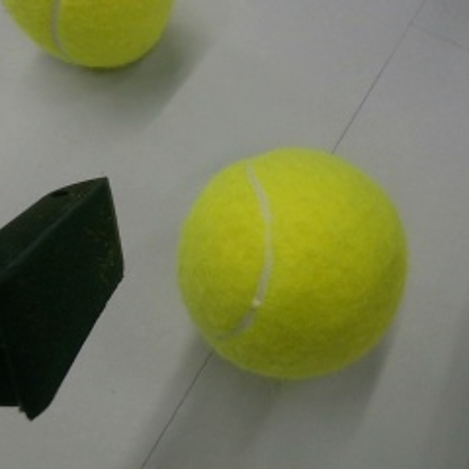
Input: From this photo, how wide is the tennis ball at (292,243) (cm)? Format: JSON
Output: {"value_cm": 6.0}
Input: Camera distance of the tennis ball at (292,243) (cm)? Format: JSON
Output: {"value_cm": 9.8}
